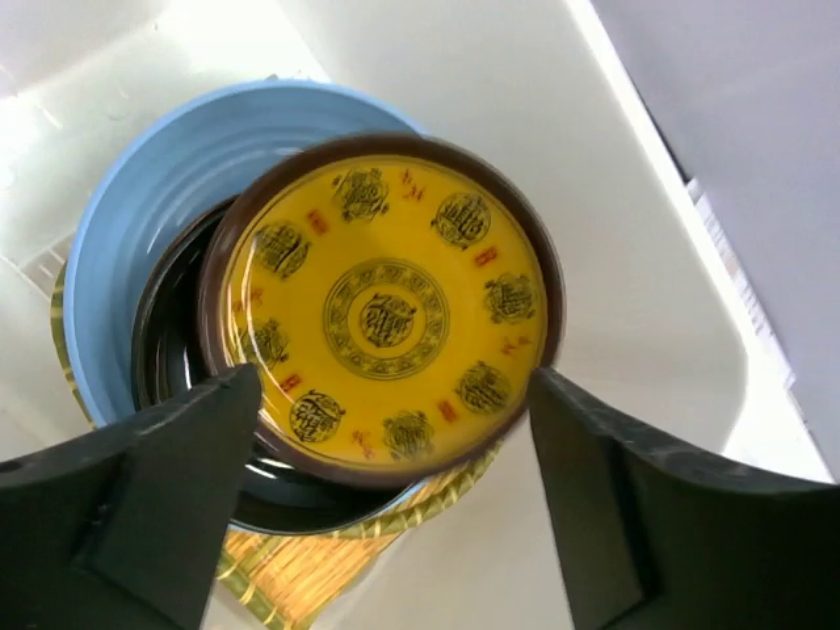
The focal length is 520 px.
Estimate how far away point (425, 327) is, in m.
0.203
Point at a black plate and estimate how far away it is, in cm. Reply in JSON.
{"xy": [284, 499], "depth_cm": 21.8}
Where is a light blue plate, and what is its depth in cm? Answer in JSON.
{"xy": [200, 156], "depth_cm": 20.5}
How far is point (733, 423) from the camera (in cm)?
25.0
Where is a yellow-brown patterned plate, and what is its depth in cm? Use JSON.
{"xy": [383, 272], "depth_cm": 19.8}
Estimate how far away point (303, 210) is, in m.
0.185
